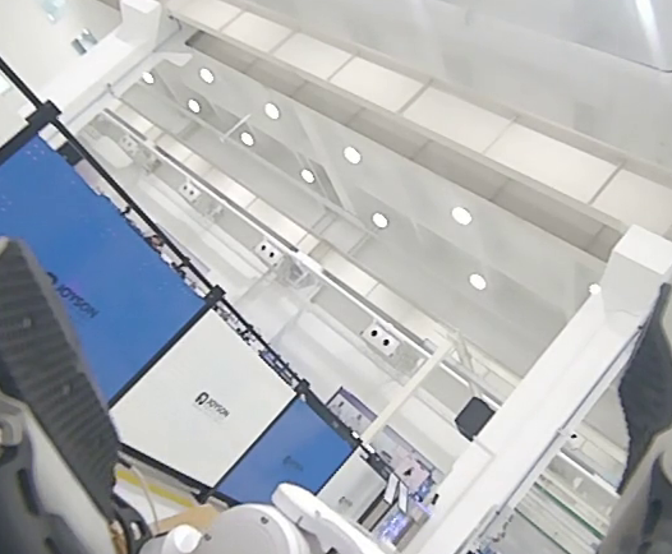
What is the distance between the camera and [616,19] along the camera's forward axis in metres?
8.171

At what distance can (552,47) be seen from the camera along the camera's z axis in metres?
9.020

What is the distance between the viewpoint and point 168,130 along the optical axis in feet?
41.184

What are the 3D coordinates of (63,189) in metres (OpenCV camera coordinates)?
(-1.210, -0.390, 2.700)

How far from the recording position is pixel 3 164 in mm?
2464

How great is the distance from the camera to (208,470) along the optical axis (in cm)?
459.8

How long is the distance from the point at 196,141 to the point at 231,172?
3.630 ft

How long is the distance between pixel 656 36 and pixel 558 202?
2963 mm

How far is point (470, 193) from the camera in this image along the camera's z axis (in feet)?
34.735

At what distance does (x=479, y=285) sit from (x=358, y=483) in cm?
643.4

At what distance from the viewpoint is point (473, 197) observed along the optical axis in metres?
10.654

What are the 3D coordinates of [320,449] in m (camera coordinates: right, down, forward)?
(-0.138, 1.599, 5.687)

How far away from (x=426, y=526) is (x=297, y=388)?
4.453m

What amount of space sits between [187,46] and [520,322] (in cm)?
891.0

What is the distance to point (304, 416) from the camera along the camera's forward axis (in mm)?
5169

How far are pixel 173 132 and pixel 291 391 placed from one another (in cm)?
926.6

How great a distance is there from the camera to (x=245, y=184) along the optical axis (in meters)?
12.272

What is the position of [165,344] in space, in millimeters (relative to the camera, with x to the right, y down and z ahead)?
(-995, 394, 3609)
